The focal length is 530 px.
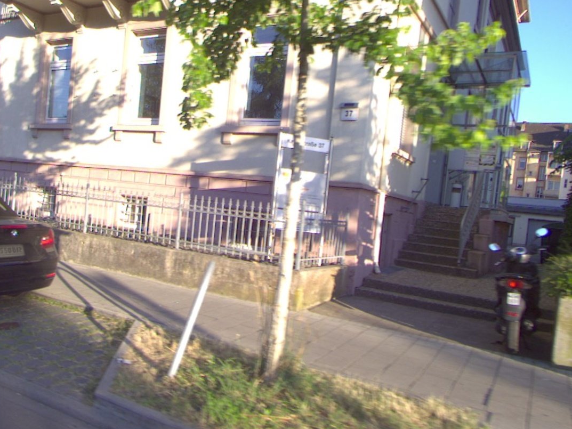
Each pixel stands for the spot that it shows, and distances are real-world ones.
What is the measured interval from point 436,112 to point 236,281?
16.7 ft

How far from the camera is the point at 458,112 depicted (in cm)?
280

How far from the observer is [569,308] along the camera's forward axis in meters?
5.88

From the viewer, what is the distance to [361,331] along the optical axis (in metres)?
6.55

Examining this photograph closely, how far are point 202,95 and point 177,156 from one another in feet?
23.2

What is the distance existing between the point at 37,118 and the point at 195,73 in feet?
34.5

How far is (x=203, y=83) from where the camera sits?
3.71 meters

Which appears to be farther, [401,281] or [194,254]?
[401,281]

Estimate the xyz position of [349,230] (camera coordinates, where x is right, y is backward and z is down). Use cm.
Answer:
(104, -892, 26)

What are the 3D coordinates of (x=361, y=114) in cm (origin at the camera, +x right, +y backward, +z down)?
(121, -897, -159)

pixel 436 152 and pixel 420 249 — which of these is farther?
pixel 420 249

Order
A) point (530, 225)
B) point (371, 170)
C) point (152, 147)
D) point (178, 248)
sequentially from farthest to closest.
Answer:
point (530, 225), point (152, 147), point (371, 170), point (178, 248)

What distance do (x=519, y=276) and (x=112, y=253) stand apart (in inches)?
238

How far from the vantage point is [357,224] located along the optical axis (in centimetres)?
896

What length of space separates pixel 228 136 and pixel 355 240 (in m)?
3.13

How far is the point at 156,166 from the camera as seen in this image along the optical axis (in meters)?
10.8

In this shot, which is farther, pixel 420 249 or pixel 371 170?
pixel 420 249

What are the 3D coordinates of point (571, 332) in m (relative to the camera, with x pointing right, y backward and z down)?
(2.93, -5.88, 1.18)

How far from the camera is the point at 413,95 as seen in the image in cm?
310

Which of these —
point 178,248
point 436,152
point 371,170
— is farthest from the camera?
point 371,170

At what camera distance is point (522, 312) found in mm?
6105

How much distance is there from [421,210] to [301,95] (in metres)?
9.50

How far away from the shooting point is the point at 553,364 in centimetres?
600
